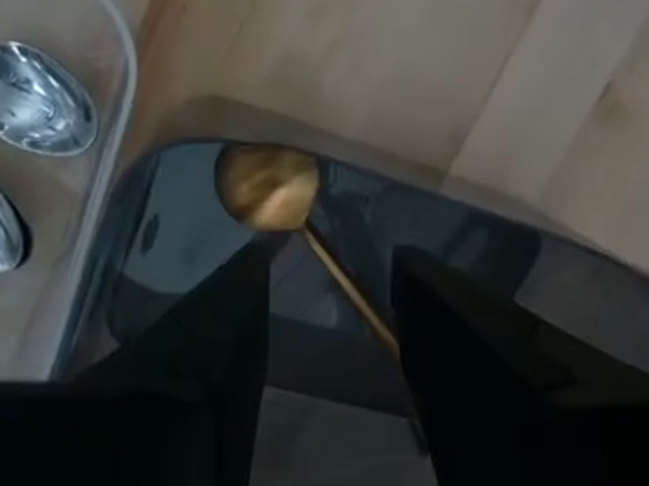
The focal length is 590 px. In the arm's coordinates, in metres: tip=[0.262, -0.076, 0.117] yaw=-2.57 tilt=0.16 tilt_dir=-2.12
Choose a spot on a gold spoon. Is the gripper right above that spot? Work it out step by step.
Gold spoon: at (270, 188)
Where the gripper would land: (268, 134)
Gap right in the image ~ 0.000 m
Gap up in the image ~ -0.020 m
Image right, in the arm's axes = (cos(yaw), sin(yaw)) = (cos(-2.57), sin(-2.57)) = (-0.841, -0.541)
Image up, in the arm's axes = (-sin(yaw), cos(yaw)) = (0.541, -0.841)
Move = gap right * image right + gap up * image up = 0.000 * (-0.841, -0.541) + (-0.020) * (0.541, -0.841) = (-0.011, 0.017) m
Goal = tip + move = (0.262, -0.076) + (-0.011, 0.017) = (0.251, -0.059) m
Distance to move = sqrt((-0.011)**2 + 0.017**2) = 0.02025 m
Lined up (within 0.02 m)? 0.02025 >= 0.02, so no
